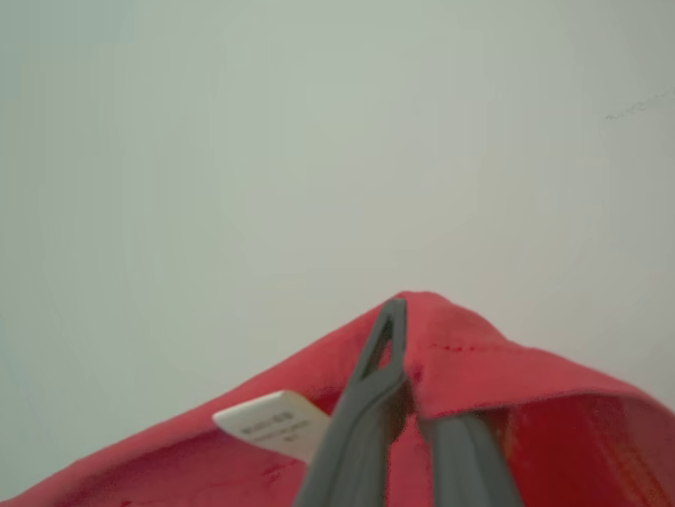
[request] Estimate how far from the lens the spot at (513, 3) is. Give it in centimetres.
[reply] 31.2
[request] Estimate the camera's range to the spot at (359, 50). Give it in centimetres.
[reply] 39.6
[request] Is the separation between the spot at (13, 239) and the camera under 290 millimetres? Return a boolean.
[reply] False
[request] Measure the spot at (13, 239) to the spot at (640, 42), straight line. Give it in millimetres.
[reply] 710
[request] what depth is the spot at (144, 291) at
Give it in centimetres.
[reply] 53.7
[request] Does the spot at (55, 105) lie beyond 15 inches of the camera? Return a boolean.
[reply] True
